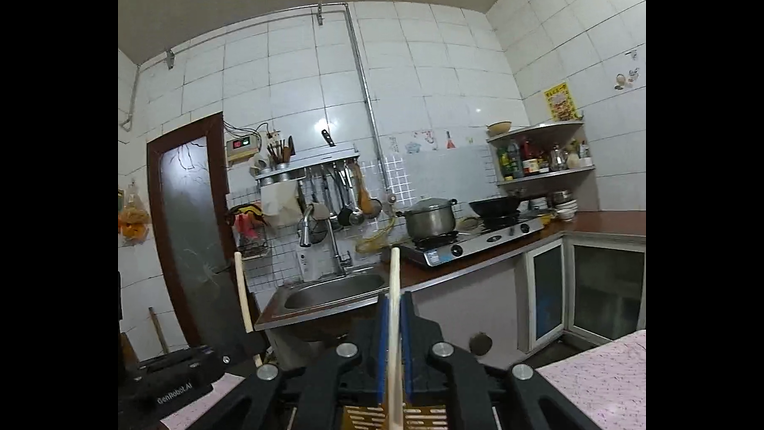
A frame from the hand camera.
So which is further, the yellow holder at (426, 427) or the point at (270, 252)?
The point at (270, 252) is the more distant one.

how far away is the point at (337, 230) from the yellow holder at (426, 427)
roughly 123 cm

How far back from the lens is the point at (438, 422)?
Close to 21 cm.

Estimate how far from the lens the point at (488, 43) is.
177 cm, roughly.

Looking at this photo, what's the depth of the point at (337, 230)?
It's 139 cm away.

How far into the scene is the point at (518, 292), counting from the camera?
About 114 cm.

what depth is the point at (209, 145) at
The camera is 131 cm from the point at (209, 145).

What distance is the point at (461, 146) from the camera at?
The depth is 167 cm.

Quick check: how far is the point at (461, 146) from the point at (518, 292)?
About 102 cm.

